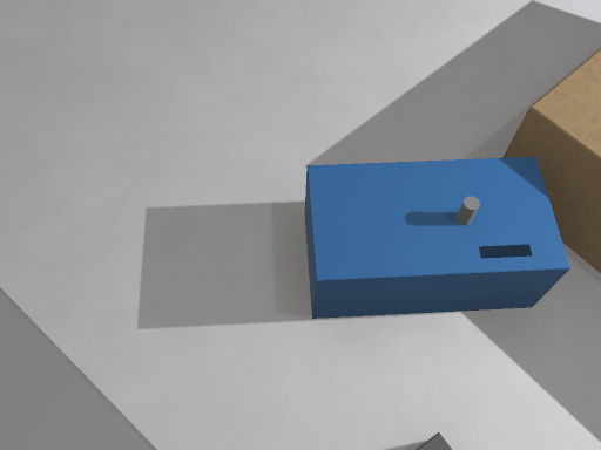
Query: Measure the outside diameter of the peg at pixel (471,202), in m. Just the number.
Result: 0.008
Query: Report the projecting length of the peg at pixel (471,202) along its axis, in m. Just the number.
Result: 0.016
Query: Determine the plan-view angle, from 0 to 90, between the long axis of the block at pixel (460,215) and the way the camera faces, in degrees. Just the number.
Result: 85
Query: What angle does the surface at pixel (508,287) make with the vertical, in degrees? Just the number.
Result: 0
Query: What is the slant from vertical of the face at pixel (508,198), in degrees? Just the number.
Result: 90
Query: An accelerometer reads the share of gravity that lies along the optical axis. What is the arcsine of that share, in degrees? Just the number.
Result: 61
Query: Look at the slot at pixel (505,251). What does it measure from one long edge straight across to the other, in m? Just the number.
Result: 0.007
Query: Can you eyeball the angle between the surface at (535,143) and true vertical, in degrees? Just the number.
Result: 0
